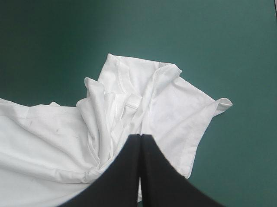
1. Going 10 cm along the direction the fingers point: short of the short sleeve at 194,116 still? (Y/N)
Y
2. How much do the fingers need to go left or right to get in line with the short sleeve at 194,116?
Roughly 10.7 cm to the right for the short sleeve at 194,116.
